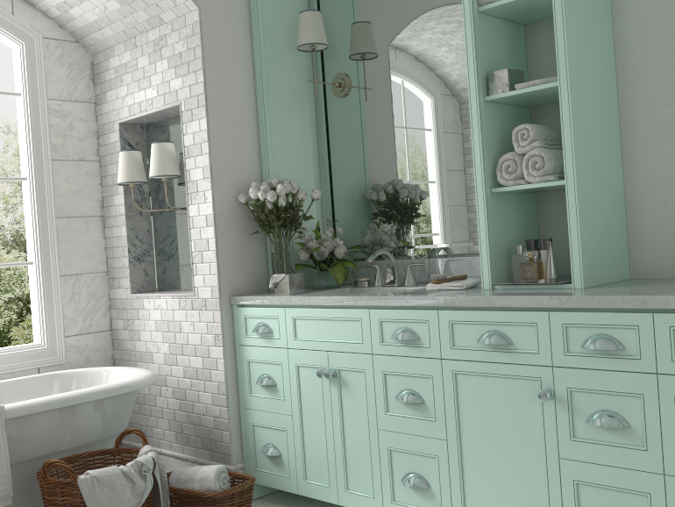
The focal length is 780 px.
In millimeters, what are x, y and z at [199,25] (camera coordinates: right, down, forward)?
(-760, -1255, 4291)

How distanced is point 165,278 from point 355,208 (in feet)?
4.41

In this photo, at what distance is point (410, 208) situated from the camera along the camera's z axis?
14.2 ft

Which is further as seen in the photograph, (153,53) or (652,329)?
(153,53)

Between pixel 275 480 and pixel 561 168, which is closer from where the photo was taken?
pixel 561 168

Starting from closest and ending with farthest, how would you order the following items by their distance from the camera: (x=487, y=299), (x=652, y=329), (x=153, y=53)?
(x=652, y=329) < (x=487, y=299) < (x=153, y=53)

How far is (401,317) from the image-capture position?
3.48m

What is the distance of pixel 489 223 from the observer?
3.47 m

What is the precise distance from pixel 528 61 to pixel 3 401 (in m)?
3.35

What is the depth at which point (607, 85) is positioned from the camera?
3378 millimetres

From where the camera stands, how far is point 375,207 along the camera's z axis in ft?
14.8

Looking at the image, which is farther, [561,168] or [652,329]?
[561,168]

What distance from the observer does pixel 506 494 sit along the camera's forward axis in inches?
124

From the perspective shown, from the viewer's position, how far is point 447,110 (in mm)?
4113

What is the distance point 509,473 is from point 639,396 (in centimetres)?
68

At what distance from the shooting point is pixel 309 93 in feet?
15.7

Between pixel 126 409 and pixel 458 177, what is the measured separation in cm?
214

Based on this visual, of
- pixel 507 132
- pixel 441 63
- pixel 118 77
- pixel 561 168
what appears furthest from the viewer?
pixel 118 77

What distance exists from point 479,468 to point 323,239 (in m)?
1.69

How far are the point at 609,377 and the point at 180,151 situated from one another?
302 cm

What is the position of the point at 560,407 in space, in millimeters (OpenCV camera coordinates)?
(850, 585, 2941)

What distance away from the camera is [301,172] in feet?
15.4

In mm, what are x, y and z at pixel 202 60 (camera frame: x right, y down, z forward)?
(-746, -1067, 4295)
